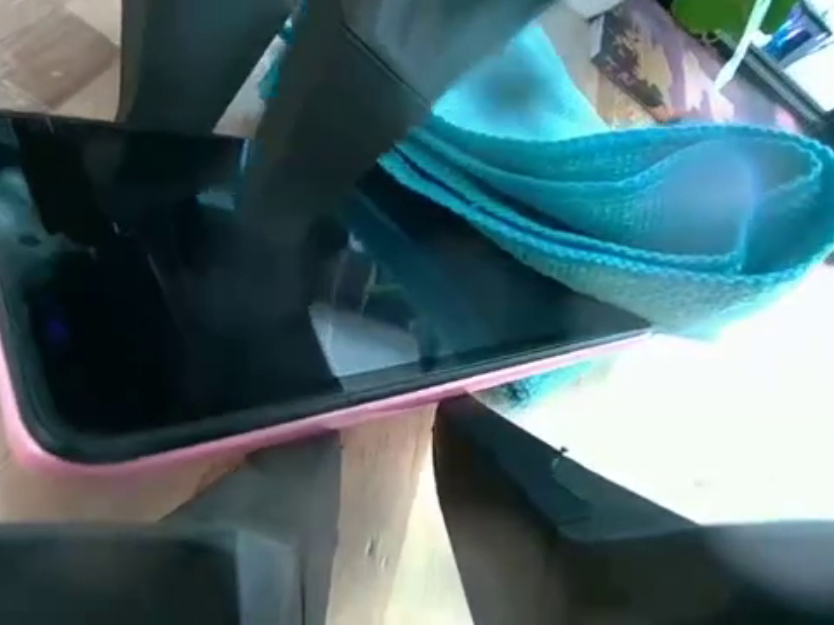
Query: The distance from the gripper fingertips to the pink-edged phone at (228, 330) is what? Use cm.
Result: 4.0 cm.
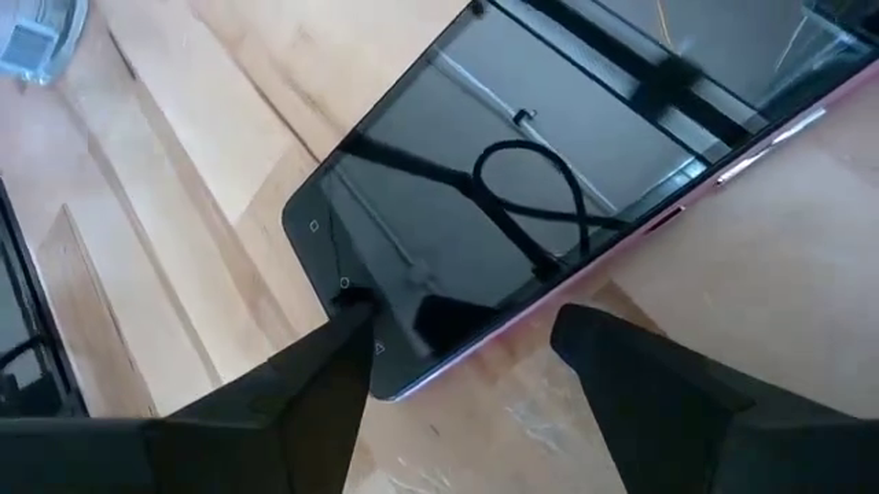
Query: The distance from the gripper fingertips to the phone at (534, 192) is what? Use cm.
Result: 3.4 cm.
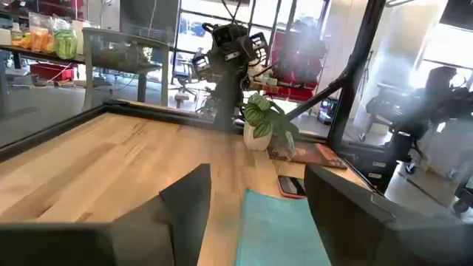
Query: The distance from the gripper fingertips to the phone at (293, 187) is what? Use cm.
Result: 37.8 cm.
